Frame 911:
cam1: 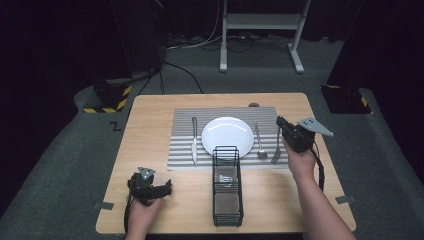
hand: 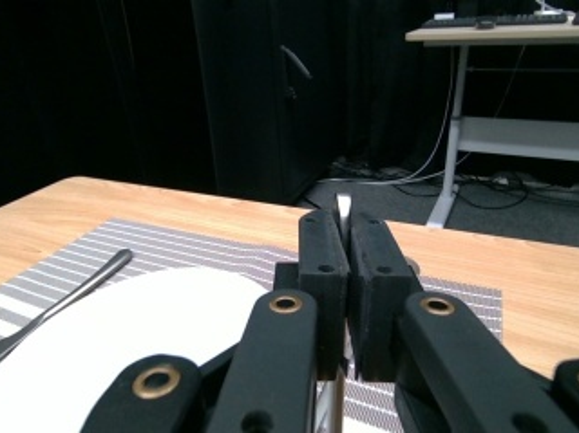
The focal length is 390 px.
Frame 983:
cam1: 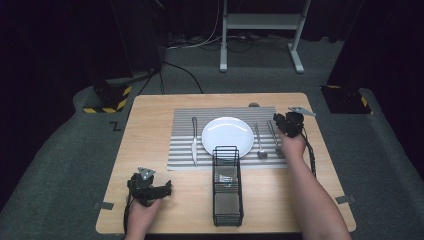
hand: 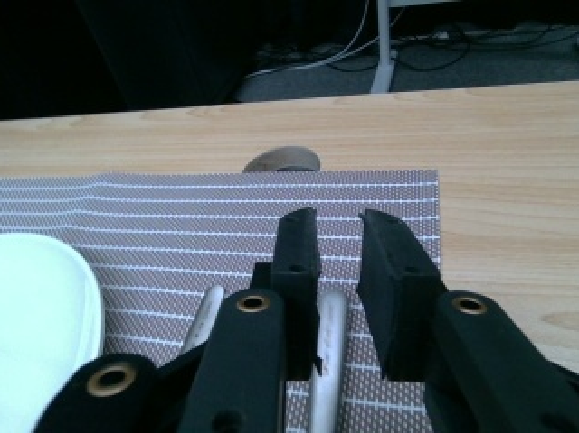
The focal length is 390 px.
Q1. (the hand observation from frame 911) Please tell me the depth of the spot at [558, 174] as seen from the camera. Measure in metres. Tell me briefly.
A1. Depth: 1.76 metres.

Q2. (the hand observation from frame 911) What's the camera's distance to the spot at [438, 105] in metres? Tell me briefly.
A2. About 1.80 metres from the camera.

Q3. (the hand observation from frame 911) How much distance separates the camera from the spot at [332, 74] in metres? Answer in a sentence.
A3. It's 1.90 metres away.

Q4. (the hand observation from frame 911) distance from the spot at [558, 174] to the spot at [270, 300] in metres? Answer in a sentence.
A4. I'd say 2.11 metres.

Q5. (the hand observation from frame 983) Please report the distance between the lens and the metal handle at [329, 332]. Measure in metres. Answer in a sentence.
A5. It's about 0.16 metres away.

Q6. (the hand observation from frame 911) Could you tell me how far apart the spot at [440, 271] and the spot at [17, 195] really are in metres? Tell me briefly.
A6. Around 1.37 metres, point to point.

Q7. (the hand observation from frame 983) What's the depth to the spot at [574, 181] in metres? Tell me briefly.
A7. Around 0.19 metres.

